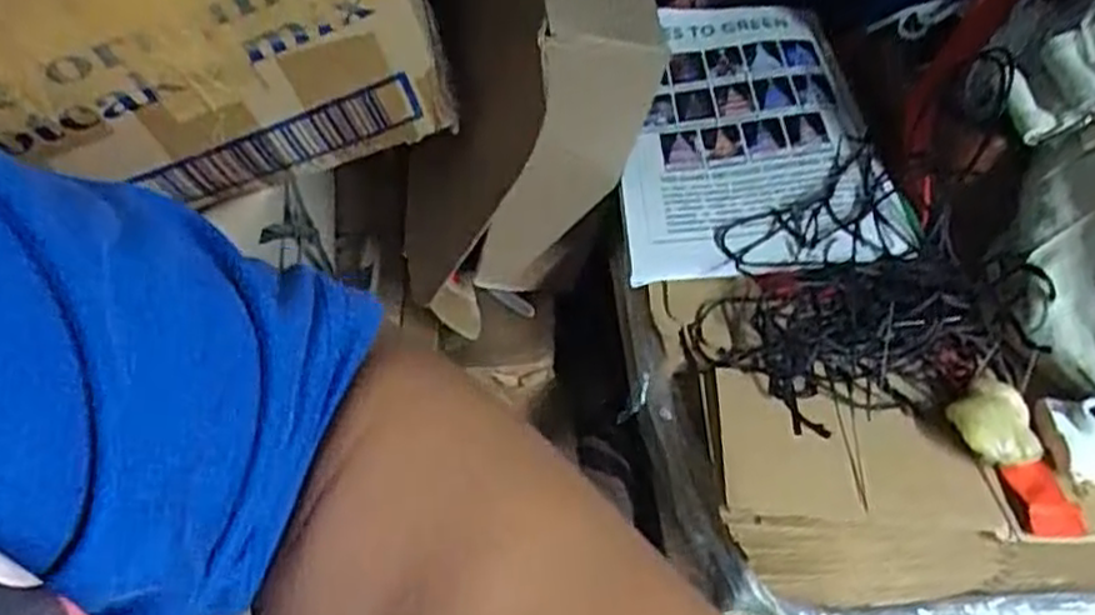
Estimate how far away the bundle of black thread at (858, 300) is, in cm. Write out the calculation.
Opposite edges: (776, 209), (1023, 387)
Real size ≈ 16.1 cm
Apparent size = √((1023 − 776)² + (387 − 209)²) = 304 px
Focal length ≈ 870 px
Distance from the camera = focal length × real size / apparent size = 870 × 16.1 / 304 = 46.1 cm
